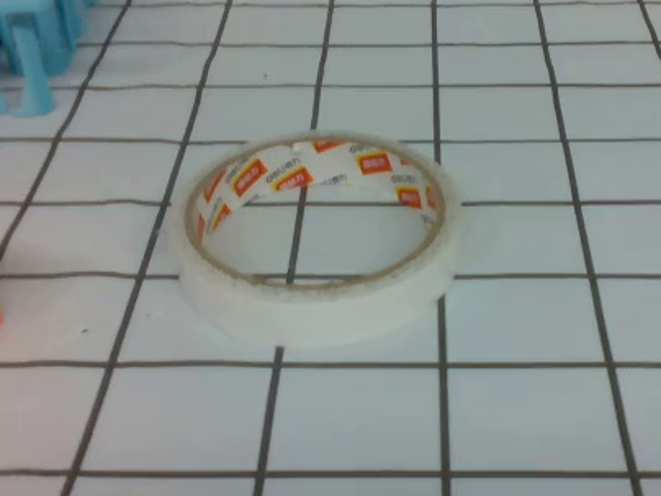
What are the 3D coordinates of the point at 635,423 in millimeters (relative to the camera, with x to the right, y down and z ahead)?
(84, 48, 265)

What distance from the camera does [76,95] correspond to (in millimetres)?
412

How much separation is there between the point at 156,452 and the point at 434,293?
9.6cm

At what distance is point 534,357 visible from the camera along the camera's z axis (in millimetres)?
287

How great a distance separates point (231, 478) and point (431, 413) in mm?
57

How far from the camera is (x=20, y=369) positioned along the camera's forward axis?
11.59 inches

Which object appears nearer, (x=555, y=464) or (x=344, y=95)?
(x=555, y=464)

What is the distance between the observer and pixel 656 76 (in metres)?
0.41

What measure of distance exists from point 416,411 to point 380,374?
18 mm

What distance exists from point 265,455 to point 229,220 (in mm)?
106

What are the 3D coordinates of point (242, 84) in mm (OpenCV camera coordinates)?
(-36, -68, 415)

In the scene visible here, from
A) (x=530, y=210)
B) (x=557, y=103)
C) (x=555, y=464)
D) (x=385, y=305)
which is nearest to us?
(x=555, y=464)

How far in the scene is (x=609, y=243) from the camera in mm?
326

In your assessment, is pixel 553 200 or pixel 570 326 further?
pixel 553 200

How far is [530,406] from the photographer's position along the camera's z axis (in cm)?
27.2

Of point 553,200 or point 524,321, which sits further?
point 553,200

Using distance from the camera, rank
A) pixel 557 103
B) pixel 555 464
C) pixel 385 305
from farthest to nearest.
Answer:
1. pixel 557 103
2. pixel 385 305
3. pixel 555 464

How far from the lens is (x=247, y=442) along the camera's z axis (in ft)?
0.88

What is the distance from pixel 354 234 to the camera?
33.5cm

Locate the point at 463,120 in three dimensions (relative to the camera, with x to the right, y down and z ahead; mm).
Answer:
(52, -50, 388)

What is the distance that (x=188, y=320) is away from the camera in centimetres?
30.7
